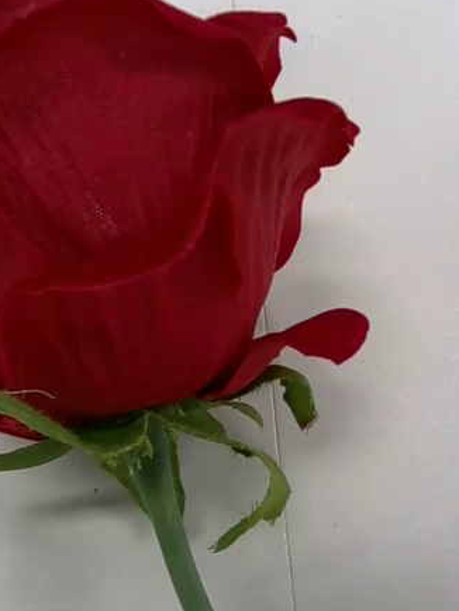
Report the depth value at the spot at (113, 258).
7.2 cm.
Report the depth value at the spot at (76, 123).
7.1 cm.
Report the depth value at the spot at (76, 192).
7.1 cm.
